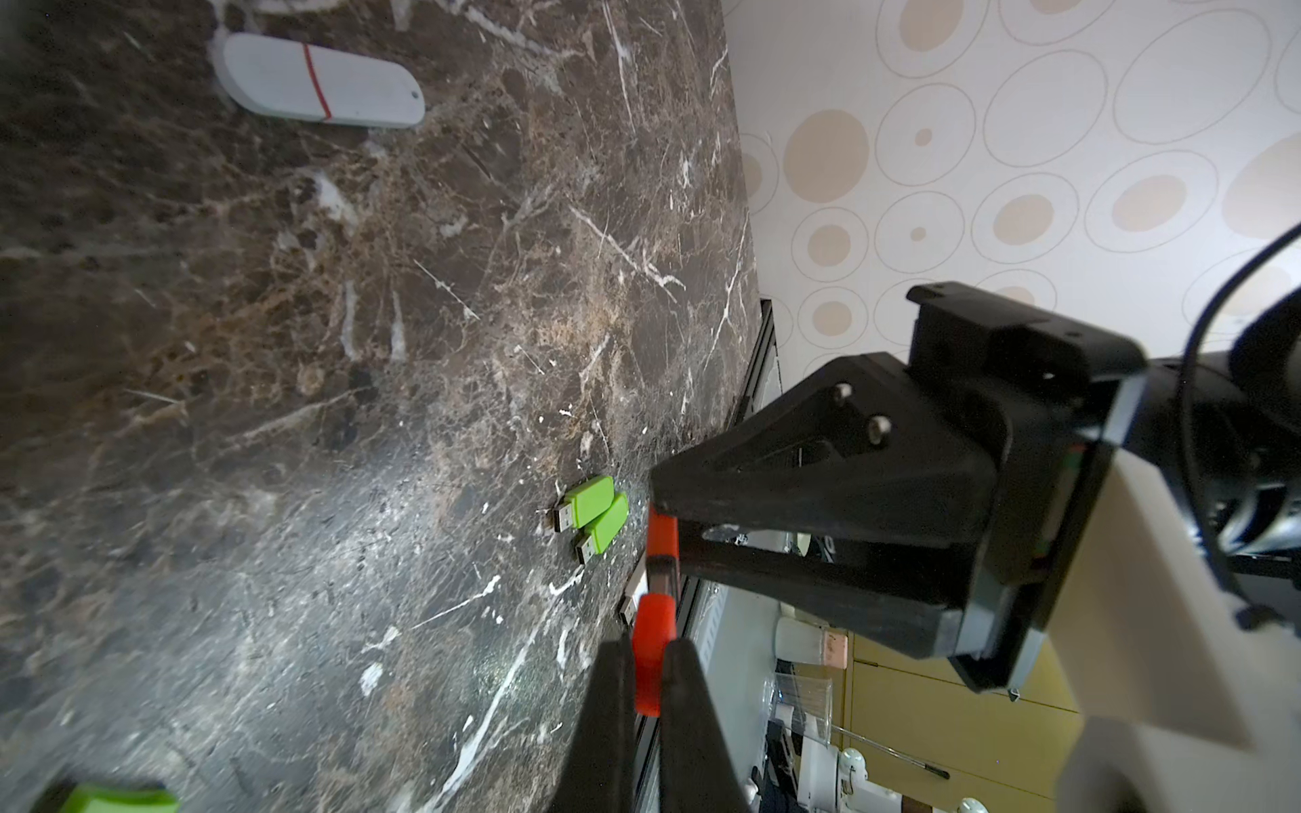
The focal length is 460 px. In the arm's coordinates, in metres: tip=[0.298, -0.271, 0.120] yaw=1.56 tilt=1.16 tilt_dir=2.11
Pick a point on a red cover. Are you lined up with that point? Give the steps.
Red cover: at (652, 662)
Spot straight below the gripper: (645, 665)
Offset right in the picture ≈ -0.005 m
Offset up in the picture ≈ 0.004 m
Picture right, in the arm's axes = (cos(yaw), sin(yaw)) = (cos(1.56), sin(1.56)) = (0.011, 1.000)
Picture up, in the arm's axes = (-sin(yaw), cos(yaw)) = (-1.000, 0.011)
Move = offset right × picture right + offset up × picture up = -0.005 × (0.011, 1.000) + 0.004 × (-1.000, 0.011) = (-0.004, -0.005) m
Goal = tip + move = (0.298, -0.271) + (-0.004, -0.005) = (0.294, -0.276) m
Distance to move = √((-0.004)² + (-0.005)²) = 0.006 m
Lined up (within 0.02 m)? 0.006 < 0.02, so yes
